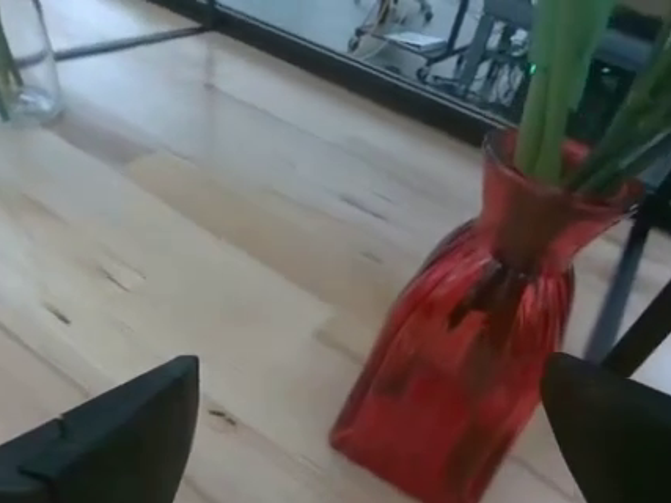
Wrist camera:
| the red vase near (480, 370) along-axis offset from the jaw tips | 2.3cm |
| the red vase near (480, 370) lateral side relative to the gripper | Right |
